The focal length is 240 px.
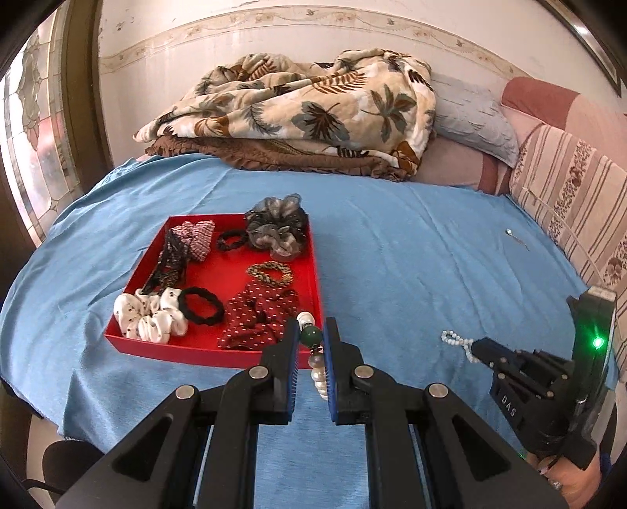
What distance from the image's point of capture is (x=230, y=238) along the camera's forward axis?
37.0 cm

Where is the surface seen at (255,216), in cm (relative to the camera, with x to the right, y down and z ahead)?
(-8.1, -6.6, 33.5)

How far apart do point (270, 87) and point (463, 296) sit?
0.677 metres

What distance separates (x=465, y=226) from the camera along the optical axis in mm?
464

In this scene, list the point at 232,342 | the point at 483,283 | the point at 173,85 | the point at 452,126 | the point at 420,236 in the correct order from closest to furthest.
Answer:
the point at 232,342 → the point at 483,283 → the point at 420,236 → the point at 452,126 → the point at 173,85

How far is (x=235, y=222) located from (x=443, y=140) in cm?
64.1

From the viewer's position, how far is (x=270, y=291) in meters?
0.256

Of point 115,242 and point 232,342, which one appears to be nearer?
point 232,342

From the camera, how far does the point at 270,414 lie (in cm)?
6.6

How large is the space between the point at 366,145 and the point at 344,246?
0.354 m

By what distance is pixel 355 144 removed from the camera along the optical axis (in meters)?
0.566

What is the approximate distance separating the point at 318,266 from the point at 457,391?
24.8cm

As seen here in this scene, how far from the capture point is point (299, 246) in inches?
13.02

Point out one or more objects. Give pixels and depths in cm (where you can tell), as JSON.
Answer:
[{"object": "large pearl bracelet", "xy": [318, 373]}, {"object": "small bracelet", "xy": [456, 340]}, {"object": "red tray", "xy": [313, 269], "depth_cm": 29.3}, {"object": "folded leaf-print blanket", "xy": [306, 109], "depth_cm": 50.9}]

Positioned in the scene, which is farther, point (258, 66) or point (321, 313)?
point (258, 66)

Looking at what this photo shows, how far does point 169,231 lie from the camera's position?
295 millimetres

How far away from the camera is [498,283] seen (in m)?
0.332

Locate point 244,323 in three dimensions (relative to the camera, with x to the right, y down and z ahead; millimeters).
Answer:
(-66, 59, 224)
